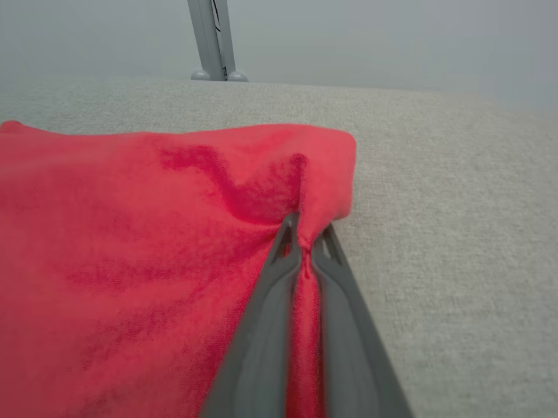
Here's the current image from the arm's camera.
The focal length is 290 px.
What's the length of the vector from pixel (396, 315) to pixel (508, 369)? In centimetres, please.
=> 4.7 centimetres
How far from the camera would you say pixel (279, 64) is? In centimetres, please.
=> 51.8 centimetres
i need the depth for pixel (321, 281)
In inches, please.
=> 3.0 inches
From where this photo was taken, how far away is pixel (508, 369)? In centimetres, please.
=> 10.1 centimetres
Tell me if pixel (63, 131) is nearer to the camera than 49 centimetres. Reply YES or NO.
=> YES
